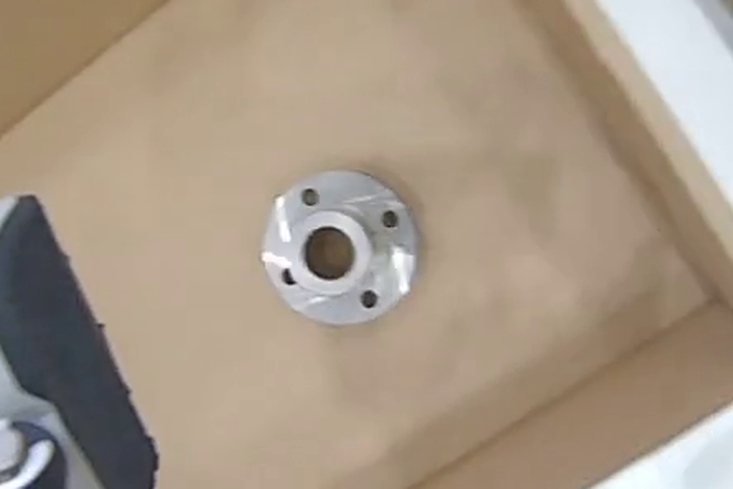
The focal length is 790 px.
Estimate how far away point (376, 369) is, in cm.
29.2
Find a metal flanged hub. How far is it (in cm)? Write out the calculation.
Pixel: (340, 237)
Edge pixels: (340, 172), (340, 325)
Apparent size = 325 - 172 = 153 px
Real size: about 5.4 cm
Distance from the camera = focal length * real size / apparent size = 790 * 5.4 / 153 = 27.9 cm
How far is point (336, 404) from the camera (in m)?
0.295
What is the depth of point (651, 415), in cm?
23.6
